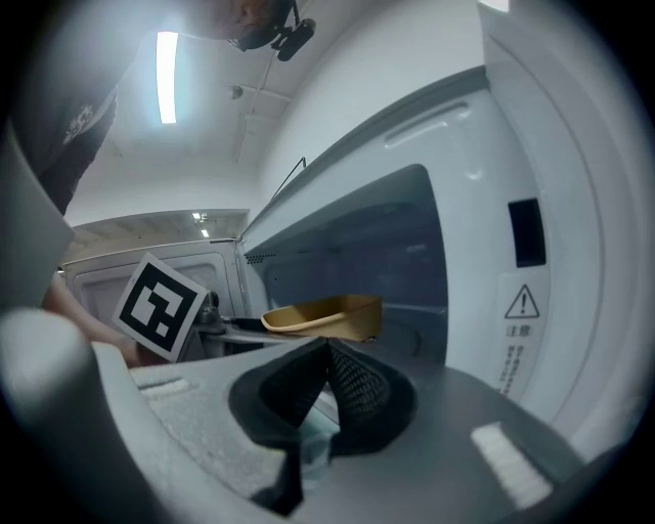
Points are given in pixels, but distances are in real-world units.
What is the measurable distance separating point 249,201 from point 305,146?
178.1 centimetres

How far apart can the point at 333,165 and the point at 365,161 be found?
0.02 m

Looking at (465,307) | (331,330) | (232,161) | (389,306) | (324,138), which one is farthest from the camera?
(232,161)

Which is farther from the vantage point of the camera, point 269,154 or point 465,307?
point 269,154

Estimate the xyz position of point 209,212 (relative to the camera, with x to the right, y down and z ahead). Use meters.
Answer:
(-2.107, -0.875, 2.279)

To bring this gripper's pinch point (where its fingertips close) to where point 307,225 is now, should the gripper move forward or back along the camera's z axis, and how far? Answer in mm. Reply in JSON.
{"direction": "forward", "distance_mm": 33}

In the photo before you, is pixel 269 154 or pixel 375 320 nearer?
pixel 375 320

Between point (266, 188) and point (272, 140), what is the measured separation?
0.75 metres

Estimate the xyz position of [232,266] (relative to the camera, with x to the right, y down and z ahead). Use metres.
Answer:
(-0.168, 0.009, 0.248)

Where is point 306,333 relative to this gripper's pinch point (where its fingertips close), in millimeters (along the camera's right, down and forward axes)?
(-15, 19, 40)

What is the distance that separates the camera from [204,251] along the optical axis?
220 millimetres

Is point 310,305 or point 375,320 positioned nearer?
point 375,320

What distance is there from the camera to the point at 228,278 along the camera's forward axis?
0.24 meters

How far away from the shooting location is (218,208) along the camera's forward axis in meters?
2.27

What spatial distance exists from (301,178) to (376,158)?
0.06 m

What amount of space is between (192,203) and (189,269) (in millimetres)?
2918

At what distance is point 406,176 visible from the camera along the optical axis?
0.06 m

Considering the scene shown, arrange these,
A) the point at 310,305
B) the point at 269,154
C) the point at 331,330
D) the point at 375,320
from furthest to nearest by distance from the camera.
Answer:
the point at 269,154 → the point at 310,305 → the point at 375,320 → the point at 331,330

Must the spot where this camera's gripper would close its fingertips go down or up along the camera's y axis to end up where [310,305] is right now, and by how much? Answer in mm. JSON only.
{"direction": "down", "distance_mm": 26}

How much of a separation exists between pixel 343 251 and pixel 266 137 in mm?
2757

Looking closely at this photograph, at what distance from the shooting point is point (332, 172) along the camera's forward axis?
0.09 meters

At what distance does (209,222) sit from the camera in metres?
3.82

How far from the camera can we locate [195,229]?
4.09 m

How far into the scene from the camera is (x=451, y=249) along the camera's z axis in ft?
0.18

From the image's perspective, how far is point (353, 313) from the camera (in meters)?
0.17

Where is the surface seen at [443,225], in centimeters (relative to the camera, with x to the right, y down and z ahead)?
(4.8, -1.5, 5.5)

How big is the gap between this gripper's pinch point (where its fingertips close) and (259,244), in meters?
0.14
